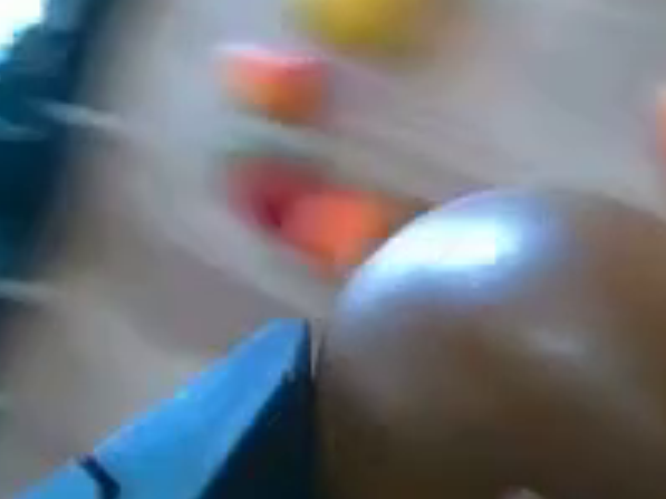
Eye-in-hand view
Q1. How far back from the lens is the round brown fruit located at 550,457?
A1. 8.6 cm

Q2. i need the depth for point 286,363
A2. 9.4 cm

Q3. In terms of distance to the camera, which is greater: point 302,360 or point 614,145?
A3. point 614,145

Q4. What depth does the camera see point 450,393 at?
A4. 9.0 cm

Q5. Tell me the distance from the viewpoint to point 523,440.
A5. 8.7 cm

